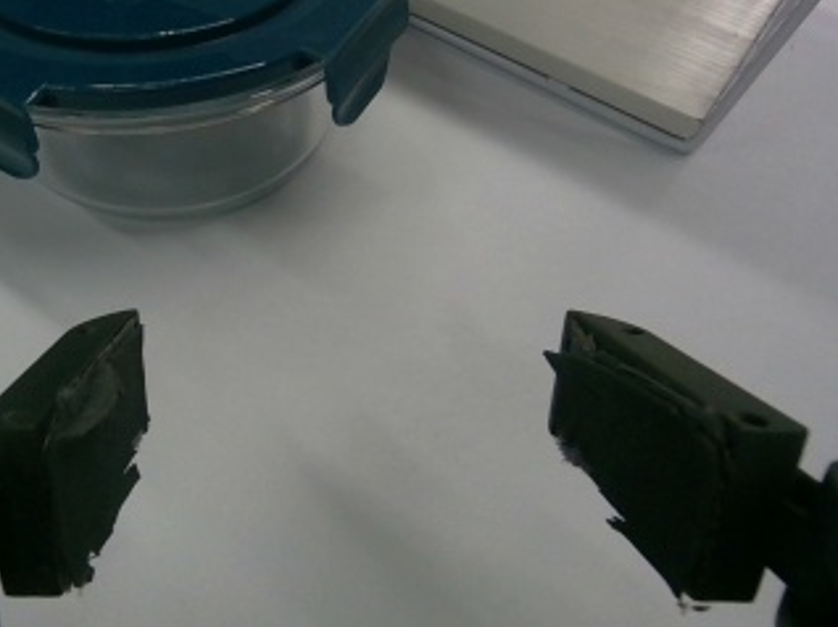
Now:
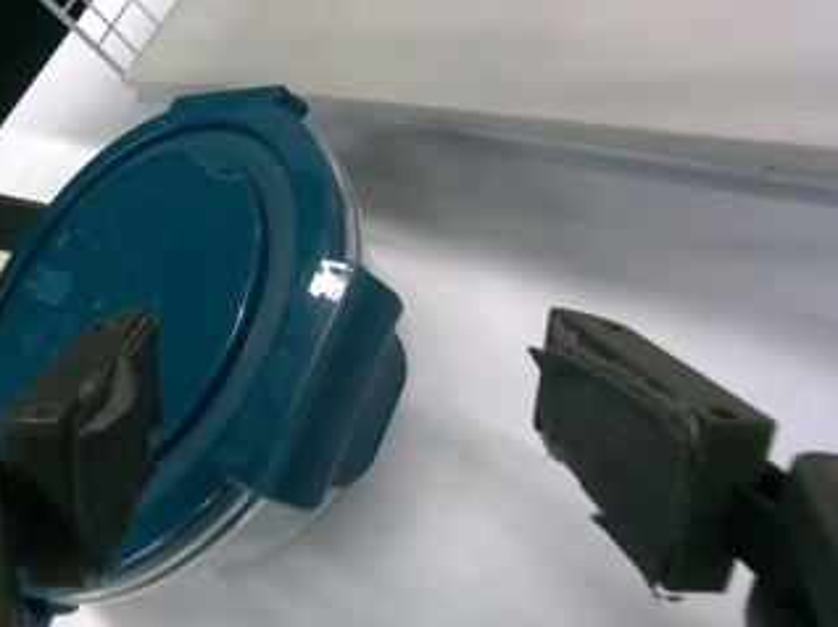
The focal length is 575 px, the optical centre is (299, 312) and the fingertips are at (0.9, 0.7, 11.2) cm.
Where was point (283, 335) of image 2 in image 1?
[327, 8]
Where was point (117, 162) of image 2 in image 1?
out of view
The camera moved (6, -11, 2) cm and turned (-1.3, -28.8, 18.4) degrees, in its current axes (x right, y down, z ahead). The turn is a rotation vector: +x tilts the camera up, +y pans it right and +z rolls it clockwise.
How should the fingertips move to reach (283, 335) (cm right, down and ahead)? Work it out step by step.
Same point in image 1: (327, 8)
Lens distortion: small
Without the rotation = (327, 8) rotated by (1.3, 28.8, -18.4) degrees = (525, -89)
Parallax in y = -89 - 335 = -424 px
Pixels from centre = -89 - 312 = -401 px
Depth = (focal length * move down - pixels from centre * move ahead) / parallax = (575 * (-11) - (-401) * 2) / (-424) = (-6325 - (-802)) / (-424) = -5523 / (-424) = 13.0 cm
Right of the camera = (x - centre x) * depth / focal length = (283 - 299) * 13.0 / 575 = -0.4 cm
Down from the camera = (y - centre y) * depth / focal length = (335 - 312) * 13.0 / 575 = 0.5 cm
From the fingertips = (right, down, depth) - fingertips = (-0.4, 0.5, 13.0) - (0.9, 0.7, 11.2) = (-1.3, -0.2, 1.8) cm
Would closing now pinch that exact spot? no
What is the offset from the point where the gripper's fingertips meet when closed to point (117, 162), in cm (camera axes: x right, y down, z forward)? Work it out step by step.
Same point in image 1: out of view, so can't triangulate
Estimated depth ≈ 19.2 cm
Right of the camera = (x - centre x) * depth / focal length = (117 - 299) * 19.2 / 575 = -6.1 cm
Down from the camera = (y - centre y) * depth / focal length = (162 - 312) * 19.2 / 575 = -5.0 cm
From the fingertips = (right, down, depth) - fingertips = (-6.1, -5.0, 19.2) - (0.9, 0.7, 11.2) = (-7.0, -5.7, 8.0) cm
Would closing now pinch that exact spot? no
